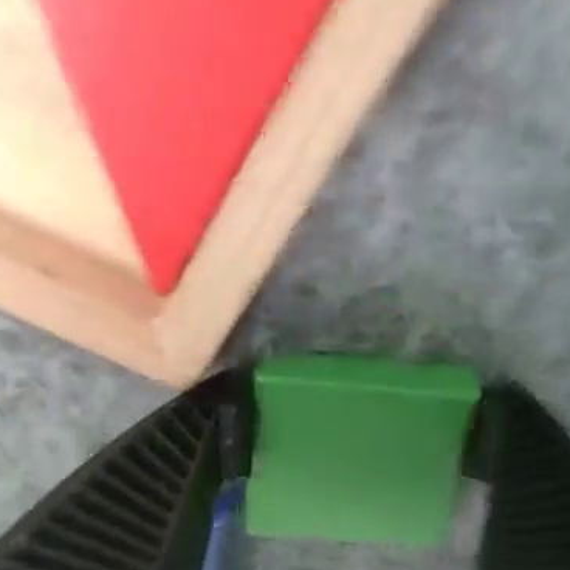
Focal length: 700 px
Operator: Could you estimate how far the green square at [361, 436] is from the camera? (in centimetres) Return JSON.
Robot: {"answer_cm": 11.5}
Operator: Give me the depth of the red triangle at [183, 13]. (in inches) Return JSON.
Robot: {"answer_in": 3.2}
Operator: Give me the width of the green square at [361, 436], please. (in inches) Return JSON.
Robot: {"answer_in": 1.3}
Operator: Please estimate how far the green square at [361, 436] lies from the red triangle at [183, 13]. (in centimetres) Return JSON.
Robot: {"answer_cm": 7.0}
